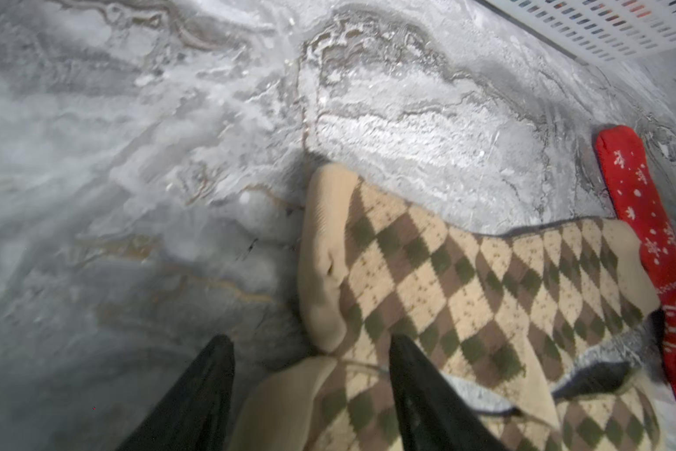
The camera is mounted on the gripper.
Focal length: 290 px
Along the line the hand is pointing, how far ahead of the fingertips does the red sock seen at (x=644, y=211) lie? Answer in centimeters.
Looks like 16.7 cm.
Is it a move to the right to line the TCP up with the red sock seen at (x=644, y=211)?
yep
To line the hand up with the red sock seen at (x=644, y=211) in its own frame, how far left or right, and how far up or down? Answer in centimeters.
Go 30.2 cm to the right and 5.0 cm down.
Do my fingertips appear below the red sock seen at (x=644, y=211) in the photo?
Yep.
